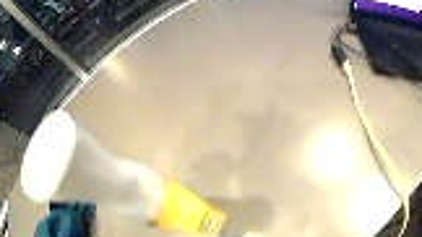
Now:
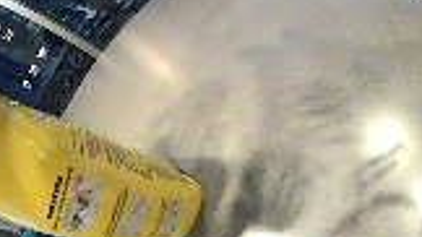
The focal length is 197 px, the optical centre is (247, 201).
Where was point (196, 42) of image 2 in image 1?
[205, 116]
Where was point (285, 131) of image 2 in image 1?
[262, 189]
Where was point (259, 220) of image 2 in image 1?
[253, 227]
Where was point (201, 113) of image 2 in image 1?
[218, 173]
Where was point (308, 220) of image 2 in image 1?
[272, 226]
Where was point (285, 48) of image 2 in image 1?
[262, 141]
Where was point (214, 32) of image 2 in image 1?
[218, 112]
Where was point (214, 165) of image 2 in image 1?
[229, 202]
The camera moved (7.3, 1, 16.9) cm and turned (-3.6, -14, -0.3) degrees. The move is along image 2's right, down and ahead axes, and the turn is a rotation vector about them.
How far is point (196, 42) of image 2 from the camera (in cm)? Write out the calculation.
In image 1: (205, 116)
Lens distortion: too large to triangulate
Estimated depth ~ 20.7 cm
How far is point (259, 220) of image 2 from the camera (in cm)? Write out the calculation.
In image 1: (253, 227)
Lens distortion: small
With the camera's turn undone = (253, 227) rotated by (3.6, 14, 0.3) degrees = (302, 215)
Shift in x = 302 - 259 = 43 px
Pixels from centre = 302 - 247 = 55 px
Depth = (focal length * move right - pixels from centre * move ahead) / shift = (197 * 7.3 - 55 * 16.9) / 43 = (1438.1 - 929.5) / 43 = 508.6 / 43 = 11.8 cm
